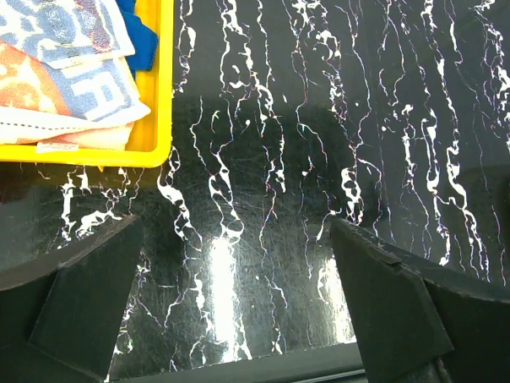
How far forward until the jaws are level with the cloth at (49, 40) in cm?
17.9 cm
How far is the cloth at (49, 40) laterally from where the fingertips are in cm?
15.7 cm left
